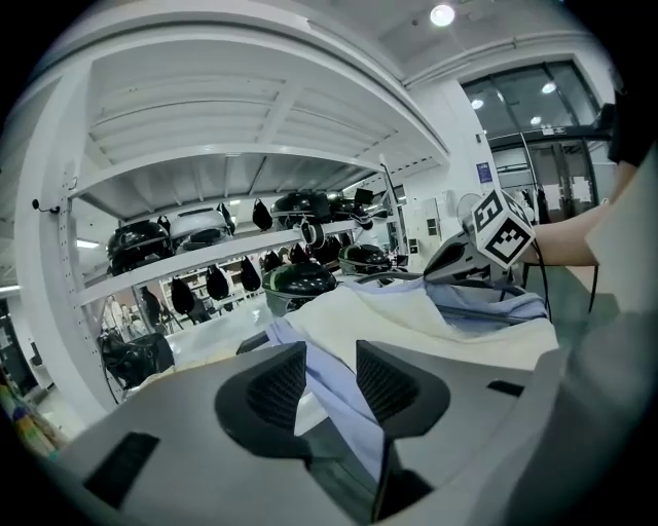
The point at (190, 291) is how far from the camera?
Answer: 34.6 inches
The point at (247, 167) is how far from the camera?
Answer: 28.5 inches
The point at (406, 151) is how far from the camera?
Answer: 107.3 inches
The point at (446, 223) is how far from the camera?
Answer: 125.0 inches
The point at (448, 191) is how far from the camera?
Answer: 116.8 inches
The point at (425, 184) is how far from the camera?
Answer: 134.6 inches
